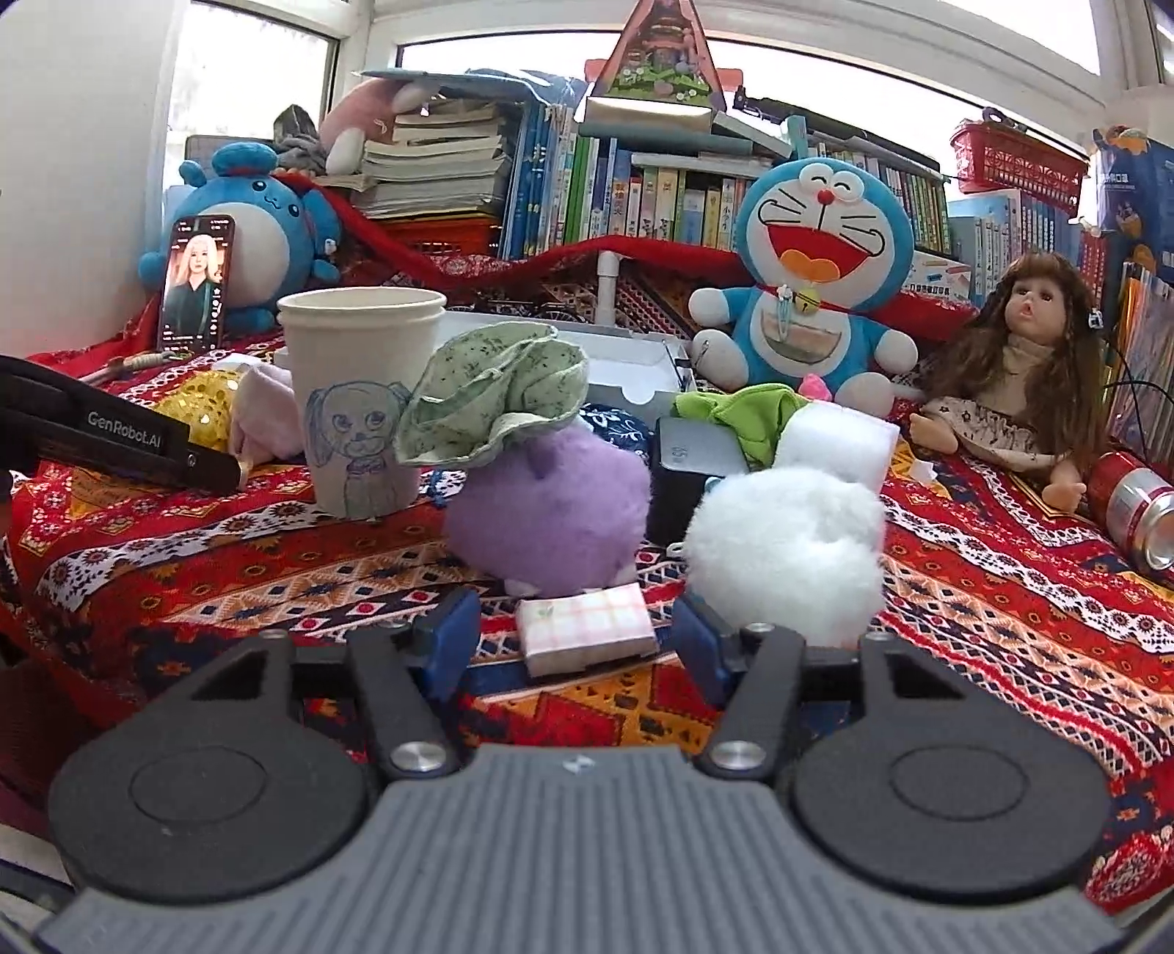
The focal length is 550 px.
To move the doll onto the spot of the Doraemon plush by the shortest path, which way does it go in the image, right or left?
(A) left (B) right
A

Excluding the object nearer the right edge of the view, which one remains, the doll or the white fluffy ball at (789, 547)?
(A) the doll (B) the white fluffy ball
B

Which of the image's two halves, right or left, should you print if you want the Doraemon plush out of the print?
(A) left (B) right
A

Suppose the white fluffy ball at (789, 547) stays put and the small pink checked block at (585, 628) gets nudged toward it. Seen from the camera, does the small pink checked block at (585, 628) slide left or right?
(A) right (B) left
A

